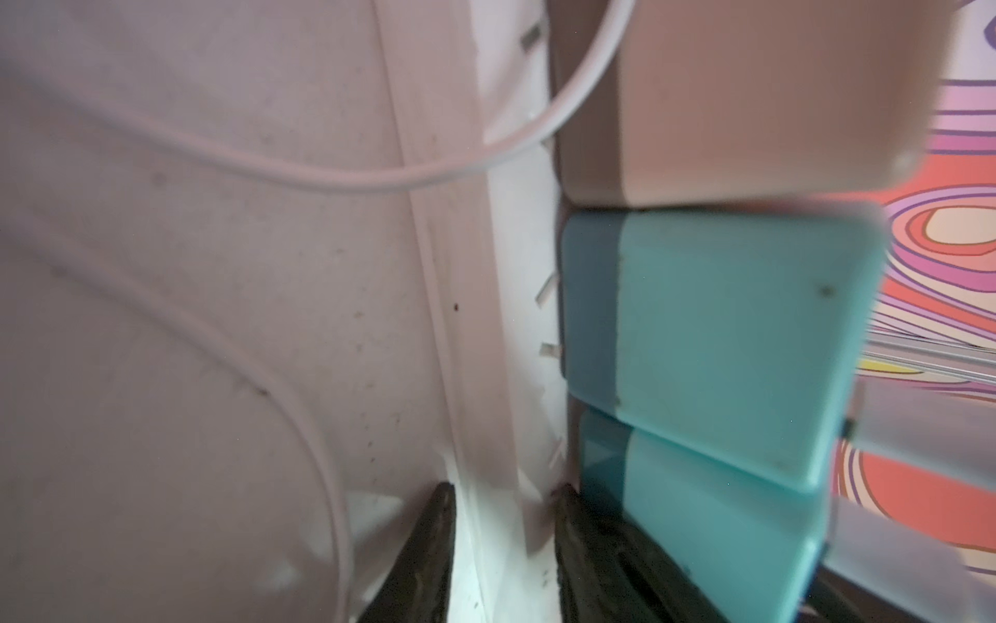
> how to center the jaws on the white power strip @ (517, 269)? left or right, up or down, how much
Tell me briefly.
You'd go 0.4 cm to the right and 6.2 cm up.
